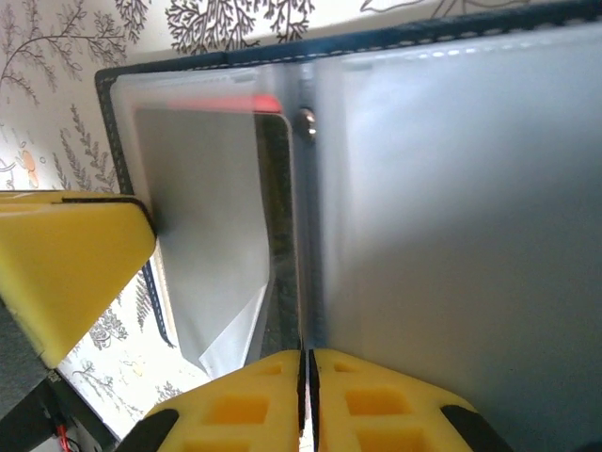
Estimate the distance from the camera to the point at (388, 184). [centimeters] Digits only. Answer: 6.8
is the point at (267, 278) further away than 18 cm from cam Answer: no
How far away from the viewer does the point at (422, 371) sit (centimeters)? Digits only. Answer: 7.8
